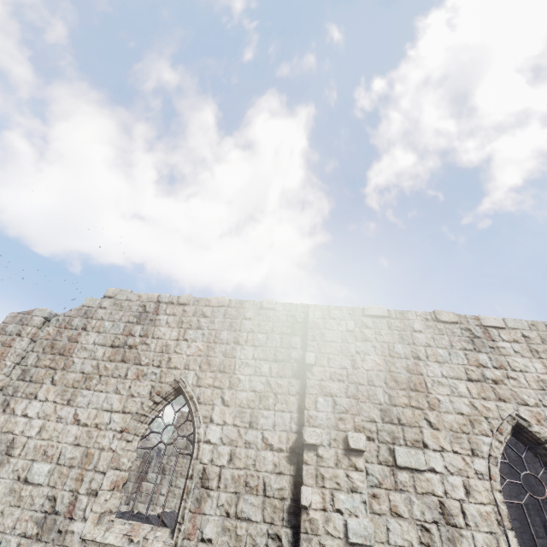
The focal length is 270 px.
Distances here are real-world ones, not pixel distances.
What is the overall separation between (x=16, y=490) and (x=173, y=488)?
9708 mm

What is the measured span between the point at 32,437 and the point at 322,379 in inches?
292

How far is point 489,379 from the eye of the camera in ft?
22.8

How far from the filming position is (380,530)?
5305mm

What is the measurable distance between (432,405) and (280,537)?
14.4ft

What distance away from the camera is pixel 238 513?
5.67m

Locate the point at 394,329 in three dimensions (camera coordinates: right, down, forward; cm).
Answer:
(353, 163, 798)

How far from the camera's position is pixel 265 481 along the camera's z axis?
5949mm

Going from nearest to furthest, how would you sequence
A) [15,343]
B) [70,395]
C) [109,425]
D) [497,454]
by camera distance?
[497,454] → [109,425] → [70,395] → [15,343]

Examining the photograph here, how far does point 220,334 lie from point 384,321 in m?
4.93

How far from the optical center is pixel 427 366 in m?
7.25

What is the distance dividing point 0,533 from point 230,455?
4.95 meters

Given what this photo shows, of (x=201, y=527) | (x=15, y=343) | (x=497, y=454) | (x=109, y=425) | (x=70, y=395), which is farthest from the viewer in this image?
(x=15, y=343)

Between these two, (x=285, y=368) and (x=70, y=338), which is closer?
(x=285, y=368)

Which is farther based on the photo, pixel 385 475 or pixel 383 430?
pixel 383 430

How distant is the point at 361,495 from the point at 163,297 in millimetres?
7597

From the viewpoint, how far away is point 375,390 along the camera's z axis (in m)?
6.93

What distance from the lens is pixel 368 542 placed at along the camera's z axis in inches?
194

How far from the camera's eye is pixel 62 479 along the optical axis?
629cm

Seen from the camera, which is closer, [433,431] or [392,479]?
[392,479]

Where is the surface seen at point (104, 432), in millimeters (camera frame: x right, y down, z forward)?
(-4229, 3993, 6852)

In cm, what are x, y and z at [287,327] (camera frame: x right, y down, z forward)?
(42, 164, 824)

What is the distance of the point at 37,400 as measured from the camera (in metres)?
7.41
